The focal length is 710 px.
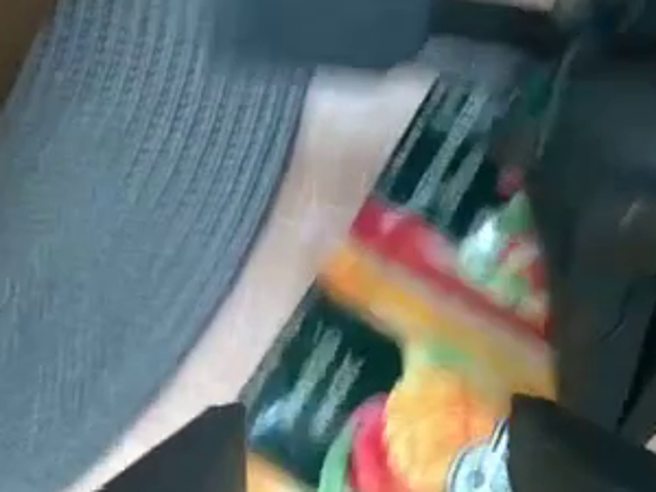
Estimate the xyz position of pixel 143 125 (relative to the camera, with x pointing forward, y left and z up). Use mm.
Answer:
(186, 49, 31)

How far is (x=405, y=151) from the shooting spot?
0.183 metres

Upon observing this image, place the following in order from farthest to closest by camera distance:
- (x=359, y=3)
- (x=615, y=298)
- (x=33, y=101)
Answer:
(x=33, y=101) > (x=615, y=298) > (x=359, y=3)

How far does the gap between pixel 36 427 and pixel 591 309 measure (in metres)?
0.129

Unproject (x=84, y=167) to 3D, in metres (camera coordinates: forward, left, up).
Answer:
(0.183, 0.063, 0.020)

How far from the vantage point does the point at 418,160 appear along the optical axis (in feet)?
0.598

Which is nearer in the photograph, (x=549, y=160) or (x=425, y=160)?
(x=549, y=160)

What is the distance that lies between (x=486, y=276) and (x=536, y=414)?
0.255 ft

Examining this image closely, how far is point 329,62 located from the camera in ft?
0.394

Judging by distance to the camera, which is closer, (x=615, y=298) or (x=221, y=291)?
(x=615, y=298)

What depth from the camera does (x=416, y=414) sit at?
164 mm

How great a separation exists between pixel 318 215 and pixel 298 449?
0.190 feet

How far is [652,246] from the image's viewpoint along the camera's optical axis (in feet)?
0.455

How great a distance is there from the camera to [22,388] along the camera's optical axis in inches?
6.57

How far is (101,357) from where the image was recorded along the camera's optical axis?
16.9cm

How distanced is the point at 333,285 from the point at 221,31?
7.3 centimetres

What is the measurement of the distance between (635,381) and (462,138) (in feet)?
0.235

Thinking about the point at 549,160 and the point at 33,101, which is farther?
the point at 33,101

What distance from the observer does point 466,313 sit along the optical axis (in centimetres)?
17.1

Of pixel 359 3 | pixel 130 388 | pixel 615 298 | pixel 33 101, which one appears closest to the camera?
pixel 359 3

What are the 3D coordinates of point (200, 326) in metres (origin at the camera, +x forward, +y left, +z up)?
(0.170, 0.031, -0.020)

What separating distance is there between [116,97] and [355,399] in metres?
0.100

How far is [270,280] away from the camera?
175mm
